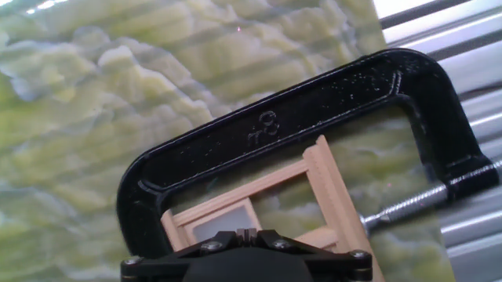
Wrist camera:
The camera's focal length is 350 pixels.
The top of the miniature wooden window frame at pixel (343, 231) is 3.1 cm above the table.
